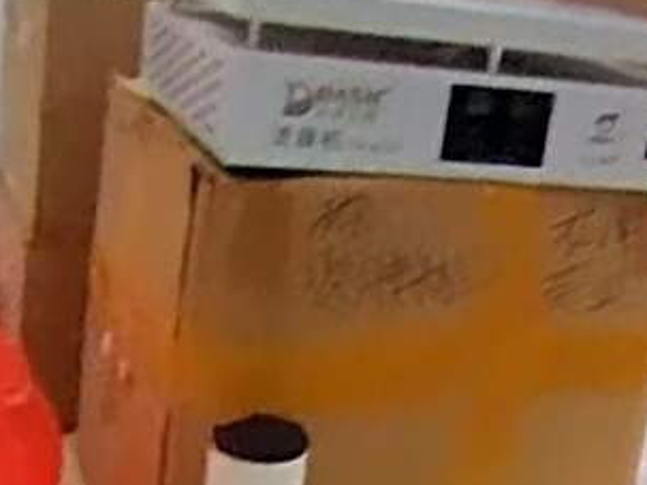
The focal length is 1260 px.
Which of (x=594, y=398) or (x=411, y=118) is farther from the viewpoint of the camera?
(x=594, y=398)

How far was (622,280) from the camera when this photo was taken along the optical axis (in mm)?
1044

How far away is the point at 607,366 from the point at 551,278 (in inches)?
4.30

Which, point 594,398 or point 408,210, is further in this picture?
point 594,398

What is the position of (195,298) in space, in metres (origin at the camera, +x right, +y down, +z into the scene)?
(-0.091, 0.040, 0.907)

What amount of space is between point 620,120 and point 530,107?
0.08m

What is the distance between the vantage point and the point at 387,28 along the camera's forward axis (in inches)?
36.06

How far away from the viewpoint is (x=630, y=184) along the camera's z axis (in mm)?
1015

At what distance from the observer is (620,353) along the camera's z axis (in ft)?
3.50

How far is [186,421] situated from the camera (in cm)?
93.5

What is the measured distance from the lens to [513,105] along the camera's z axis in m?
0.96

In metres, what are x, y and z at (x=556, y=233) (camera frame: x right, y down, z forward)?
(0.187, -0.007, 1.001)

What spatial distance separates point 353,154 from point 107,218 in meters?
0.26

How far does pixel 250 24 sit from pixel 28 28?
57.9 centimetres

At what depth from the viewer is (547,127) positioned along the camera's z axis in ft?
3.19

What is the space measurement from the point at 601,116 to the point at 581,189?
0.06m

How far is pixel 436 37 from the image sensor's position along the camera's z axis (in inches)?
36.98

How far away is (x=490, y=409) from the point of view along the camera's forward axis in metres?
1.03

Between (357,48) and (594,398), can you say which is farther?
(594,398)

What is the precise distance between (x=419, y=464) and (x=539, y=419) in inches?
4.47

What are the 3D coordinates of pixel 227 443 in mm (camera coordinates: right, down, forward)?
(-65, 136, 856)
